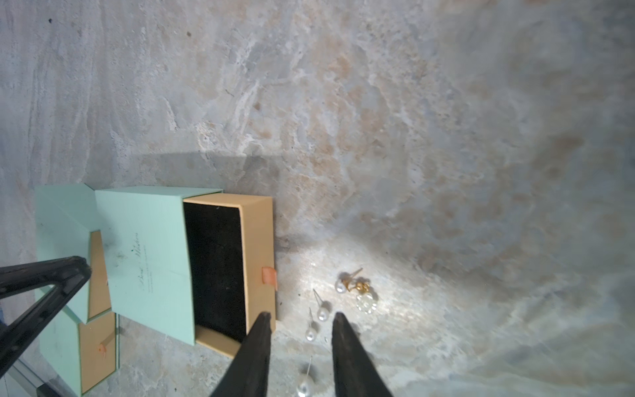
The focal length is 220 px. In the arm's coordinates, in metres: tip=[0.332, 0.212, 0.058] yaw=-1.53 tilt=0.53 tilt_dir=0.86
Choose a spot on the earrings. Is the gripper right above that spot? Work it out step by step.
Earrings: pixel (322, 314)
Where the gripper would land: (334, 279)
Offset right in the picture ~ -0.006 m
Offset up in the picture ~ -0.021 m
Picture right, in the arm's axes = (cos(yaw), sin(yaw)) = (cos(-1.53), sin(-1.53)) = (0.041, -0.999)
Picture up, in the arm's axes = (-sin(yaw), cos(yaw)) = (0.999, 0.041)
Move = offset right * picture right + offset up * picture up = -0.006 * (0.041, -0.999) + (-0.021) * (0.999, 0.041) = (-0.021, 0.005) m
Target = tip + move = (0.332, 0.212) + (-0.021, 0.005) = (0.311, 0.217) m
Length of the move = sqrt((-0.021)**2 + 0.005**2) = 0.022 m
Lined up (within 0.02 m)? 0.022 >= 0.02, so no
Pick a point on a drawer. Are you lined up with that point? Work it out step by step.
Drawer: pixel (255, 241)
Where the gripper would land: (334, 279)
Offset right in the picture ~ -0.040 m
Offset up in the picture ~ 0.024 m
Picture right, in the arm's axes = (cos(yaw), sin(yaw)) = (cos(-1.53), sin(-1.53)) = (0.041, -0.999)
Picture up, in the arm's axes = (-sin(yaw), cos(yaw)) = (0.999, 0.041)
Move = offset right * picture right + offset up * picture up = -0.040 * (0.041, -0.999) + 0.024 * (0.999, 0.041) = (0.022, 0.041) m
Target = tip + move = (0.332, 0.212) + (0.022, 0.041) = (0.354, 0.253) m
Length of the move = sqrt(0.022**2 + 0.041**2) = 0.047 m
Lined up (within 0.02 m)? 0.047 >= 0.02, so no
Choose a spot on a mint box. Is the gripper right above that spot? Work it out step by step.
Mint box: pixel (148, 260)
Where the gripper would land: (334, 279)
Offset right in the picture ~ -0.120 m
Offset up in the picture ~ 0.005 m
Picture right, in the arm's axes = (cos(yaw), sin(yaw)) = (cos(-1.53), sin(-1.53)) = (0.041, -0.999)
Picture up, in the arm's axes = (-sin(yaw), cos(yaw)) = (0.999, 0.041)
Move = offset right * picture right + offset up * picture up = -0.120 * (0.041, -0.999) + 0.005 * (0.999, 0.041) = (0.000, 0.120) m
Target = tip + move = (0.332, 0.212) + (0.000, 0.120) = (0.332, 0.332) m
Length of the move = sqrt(0.000**2 + 0.120**2) = 0.120 m
Lined up (within 0.02 m)? 0.120 >= 0.02, so no
